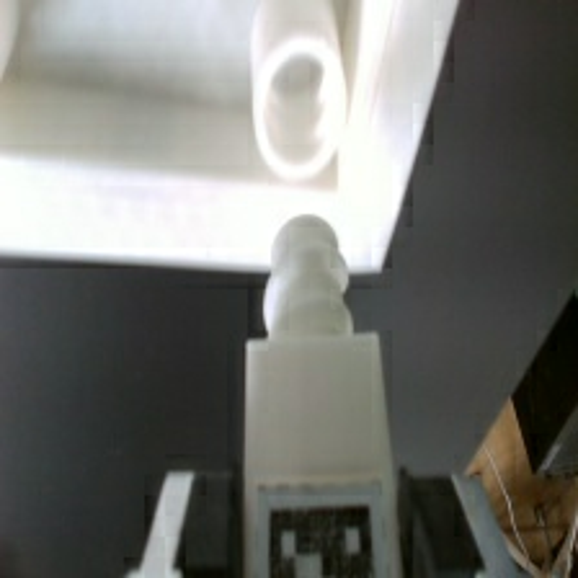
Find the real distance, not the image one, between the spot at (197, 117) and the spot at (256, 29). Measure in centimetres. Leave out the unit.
3.2
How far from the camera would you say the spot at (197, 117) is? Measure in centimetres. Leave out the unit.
16.2
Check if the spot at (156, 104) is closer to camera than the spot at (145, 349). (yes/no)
yes
